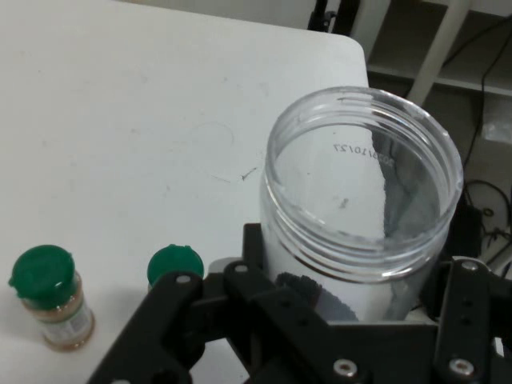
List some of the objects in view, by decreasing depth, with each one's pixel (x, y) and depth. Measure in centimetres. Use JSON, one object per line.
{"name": "black cable", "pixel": [494, 234], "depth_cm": 116.8}
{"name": "spice bottle with green cap", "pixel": [173, 258], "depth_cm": 31.3}
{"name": "spice bottle with green cap", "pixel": [46, 279], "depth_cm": 29.5}

